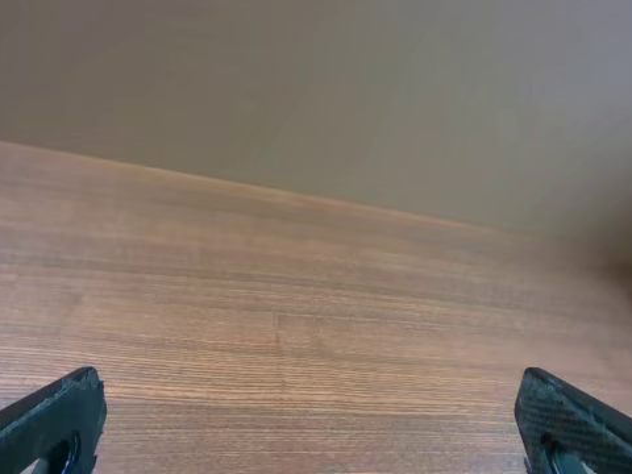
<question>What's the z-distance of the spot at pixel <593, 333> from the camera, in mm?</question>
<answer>About 510mm</answer>
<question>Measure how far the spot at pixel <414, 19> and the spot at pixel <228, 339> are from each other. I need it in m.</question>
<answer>About 0.443m</answer>
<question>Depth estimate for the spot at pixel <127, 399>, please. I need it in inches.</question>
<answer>About 10.8in</answer>
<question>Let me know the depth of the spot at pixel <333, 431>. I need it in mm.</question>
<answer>About 296mm</answer>
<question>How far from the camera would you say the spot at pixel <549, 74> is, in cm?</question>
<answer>About 59.4cm</answer>
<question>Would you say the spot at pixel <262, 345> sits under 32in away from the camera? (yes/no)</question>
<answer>Yes</answer>
